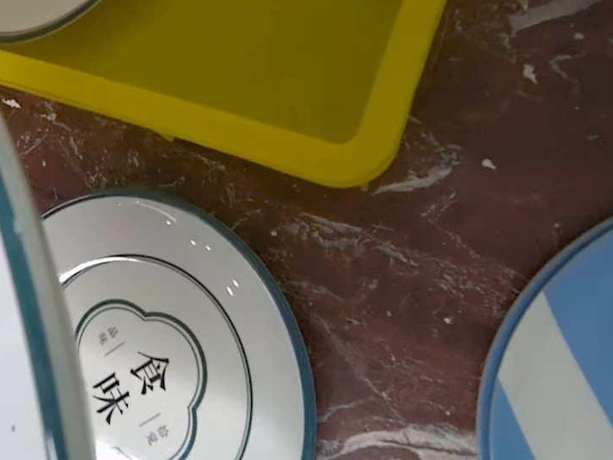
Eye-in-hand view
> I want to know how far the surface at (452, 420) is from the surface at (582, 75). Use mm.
I'd say 150 mm.
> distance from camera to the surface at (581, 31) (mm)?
303 mm, roughly.
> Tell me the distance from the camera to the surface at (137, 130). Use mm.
The surface at (137, 130) sits about 325 mm away.
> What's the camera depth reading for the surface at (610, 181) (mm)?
Approximately 299 mm.
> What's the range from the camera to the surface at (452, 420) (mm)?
It's 300 mm away.
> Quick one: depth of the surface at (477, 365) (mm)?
300 mm or so.
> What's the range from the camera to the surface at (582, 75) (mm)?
I'd estimate 301 mm.
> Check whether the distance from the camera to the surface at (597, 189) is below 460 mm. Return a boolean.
True
